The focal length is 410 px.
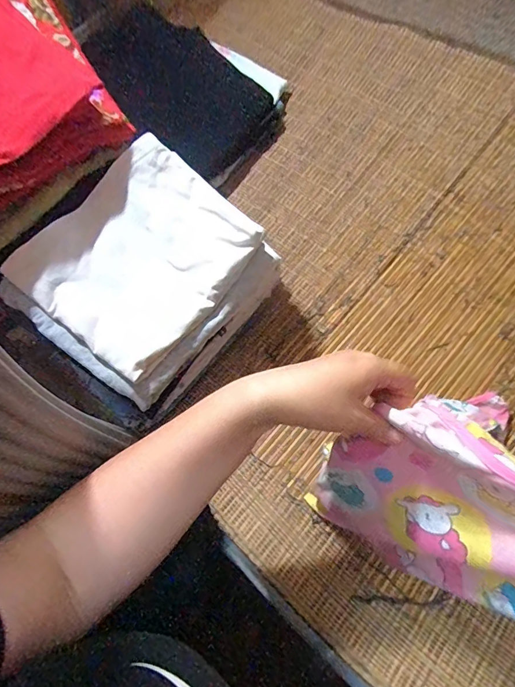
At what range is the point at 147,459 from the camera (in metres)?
0.29

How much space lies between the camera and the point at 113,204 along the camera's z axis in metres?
0.44

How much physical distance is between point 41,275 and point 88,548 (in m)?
0.27

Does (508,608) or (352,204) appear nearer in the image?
(508,608)

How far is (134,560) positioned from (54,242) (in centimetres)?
31.4

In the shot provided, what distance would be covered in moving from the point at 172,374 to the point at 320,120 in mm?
491

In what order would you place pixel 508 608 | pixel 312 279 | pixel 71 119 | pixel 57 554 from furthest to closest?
pixel 312 279
pixel 71 119
pixel 508 608
pixel 57 554

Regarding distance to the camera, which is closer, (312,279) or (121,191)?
(121,191)

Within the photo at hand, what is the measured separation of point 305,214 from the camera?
2.014 feet

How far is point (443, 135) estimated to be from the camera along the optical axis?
62.4 centimetres

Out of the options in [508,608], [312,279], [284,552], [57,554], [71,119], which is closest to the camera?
[57,554]

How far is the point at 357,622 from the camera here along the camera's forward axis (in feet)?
1.36

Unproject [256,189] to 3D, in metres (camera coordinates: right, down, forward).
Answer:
(-0.003, -0.231, 0.630)

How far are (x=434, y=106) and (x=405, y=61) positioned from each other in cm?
9.2

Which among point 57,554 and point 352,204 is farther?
point 352,204

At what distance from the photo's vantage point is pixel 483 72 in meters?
0.62

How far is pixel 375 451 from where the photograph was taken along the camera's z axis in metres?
0.35

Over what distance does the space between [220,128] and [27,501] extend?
0.57 meters

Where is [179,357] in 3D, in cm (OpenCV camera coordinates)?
(-7.9, 1.6, 41.3)

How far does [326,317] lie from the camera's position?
561 millimetres

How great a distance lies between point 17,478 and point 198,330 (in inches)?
8.25

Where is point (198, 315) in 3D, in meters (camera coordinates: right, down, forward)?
(-0.061, -0.028, 0.419)

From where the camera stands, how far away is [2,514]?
0.29 meters
